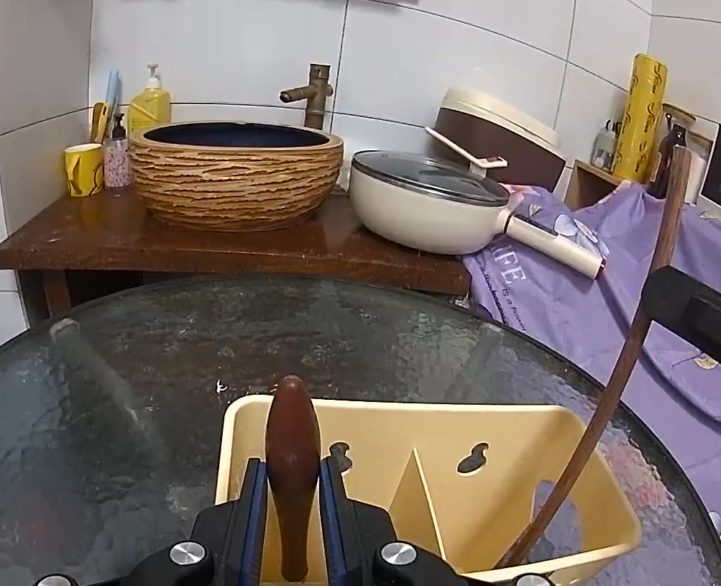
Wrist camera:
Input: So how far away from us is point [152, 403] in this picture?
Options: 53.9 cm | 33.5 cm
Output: 33.5 cm
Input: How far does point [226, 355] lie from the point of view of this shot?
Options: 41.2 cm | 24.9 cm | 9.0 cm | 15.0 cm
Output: 41.2 cm
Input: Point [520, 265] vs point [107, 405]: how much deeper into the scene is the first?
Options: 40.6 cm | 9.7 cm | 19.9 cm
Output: 40.6 cm
